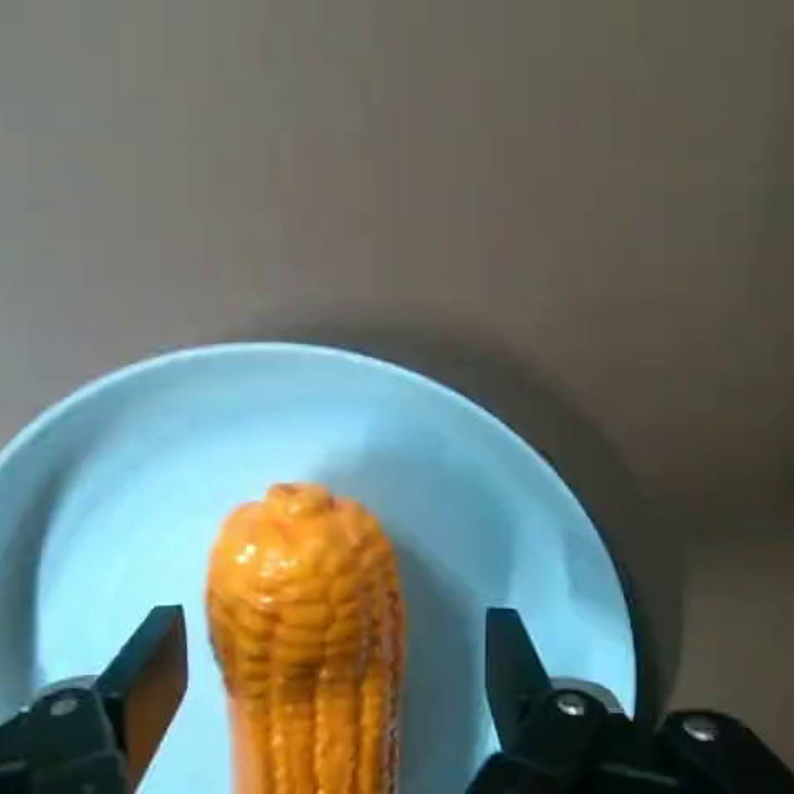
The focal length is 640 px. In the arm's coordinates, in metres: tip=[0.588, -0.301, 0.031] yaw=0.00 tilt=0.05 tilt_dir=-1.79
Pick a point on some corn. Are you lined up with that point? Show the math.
Corn: pixel (305, 631)
Spot straight below the gripper: (339, 624)
Error right in the picture ≈ -0.005 m
Error up in the picture ≈ 0.009 m
Picture right, in the arm's axes = (cos(yaw), sin(yaw)) = (cos(0.00), sin(0.00)) = (1.000, 0.000)
Picture up, in the arm's axes = (-sin(yaw), cos(yaw)) = (0.000, 1.000)
Move = error right × picture right + error up × picture up = -0.005 × (1.000, 0.000) + 0.009 × (0.000, 1.000) = (-0.005, 0.009) m
Target = tip + move = (0.588, -0.301) + (-0.005, 0.009) = (0.583, -0.292) m
Length of the move = √((-0.005)² + 0.009²) = 0.010 m
Lined up (within 0.02 m)? 0.010 < 0.02, so yes
